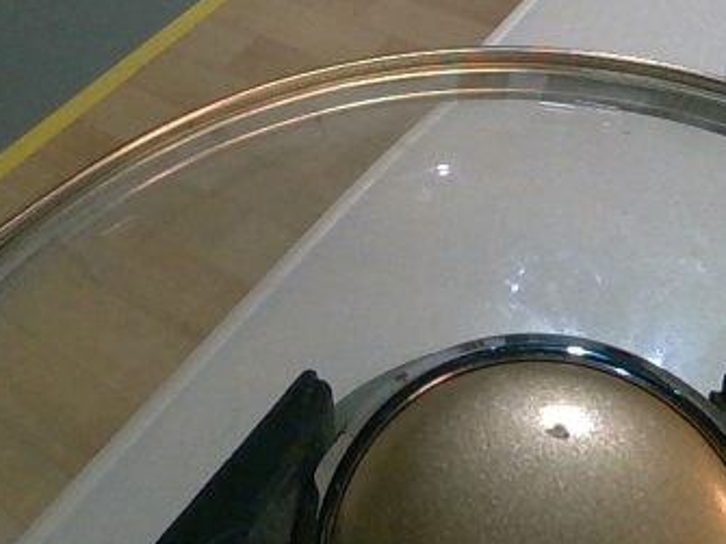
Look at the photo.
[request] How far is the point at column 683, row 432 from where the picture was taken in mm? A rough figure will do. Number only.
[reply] 80
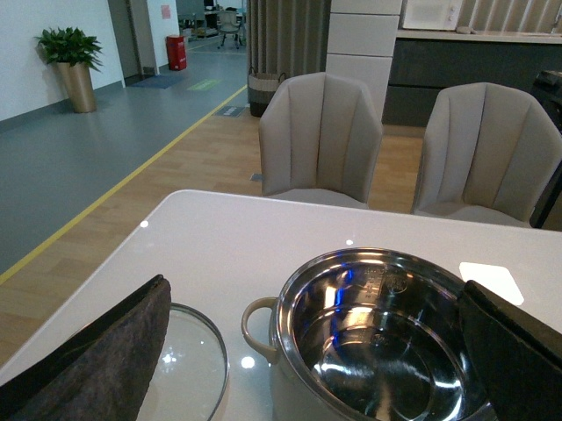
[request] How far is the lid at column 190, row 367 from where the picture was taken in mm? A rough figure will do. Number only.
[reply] 463
